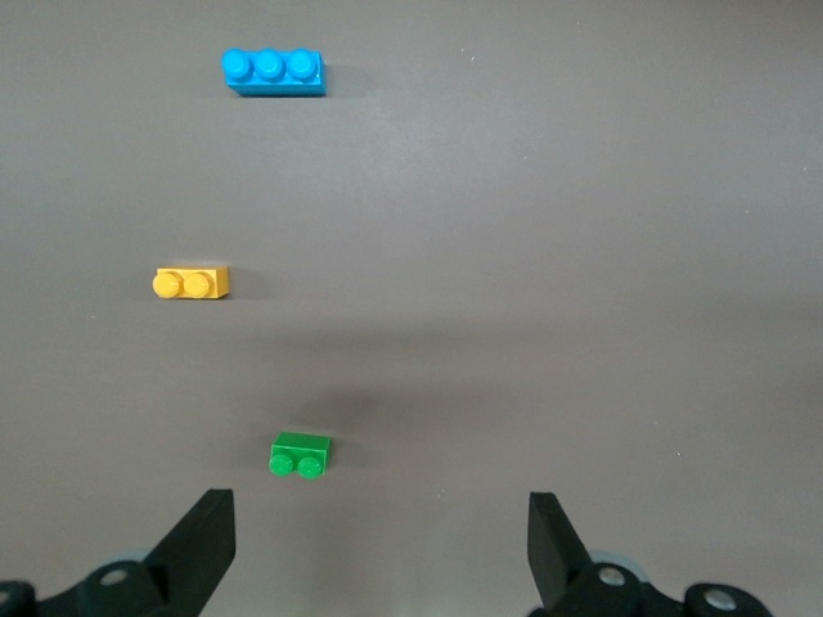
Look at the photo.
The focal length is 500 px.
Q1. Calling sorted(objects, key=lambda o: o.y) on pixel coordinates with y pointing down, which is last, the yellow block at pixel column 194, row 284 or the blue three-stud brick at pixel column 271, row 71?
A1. the yellow block

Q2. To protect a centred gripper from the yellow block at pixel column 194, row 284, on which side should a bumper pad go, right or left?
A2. left

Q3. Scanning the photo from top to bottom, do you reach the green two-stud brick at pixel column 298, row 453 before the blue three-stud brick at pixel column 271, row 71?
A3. no

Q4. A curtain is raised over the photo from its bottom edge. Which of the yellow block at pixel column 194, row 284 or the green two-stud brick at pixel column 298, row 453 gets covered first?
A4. the green two-stud brick

